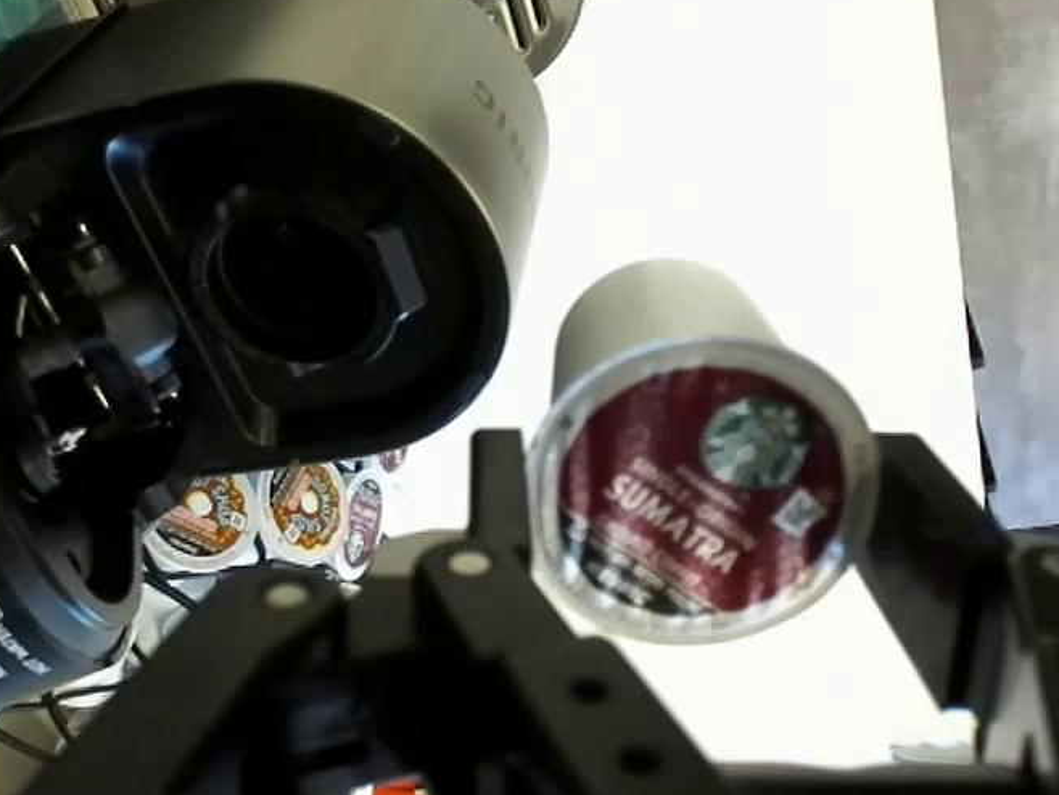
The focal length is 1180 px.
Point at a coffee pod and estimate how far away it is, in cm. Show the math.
Position in the image: (705, 462)
Edge pixels: (544, 422), (874, 501)
Size in pixels = √((874 − 544)² + (501 − 422)²) = 339 px
True size ≈ 4.5 cm
Depth = focal length × true size / size in pixels = 1180 × 4.5 / 339 = 15.7 cm
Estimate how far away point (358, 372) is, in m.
0.34
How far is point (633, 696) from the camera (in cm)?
9.5
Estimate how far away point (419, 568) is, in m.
0.12
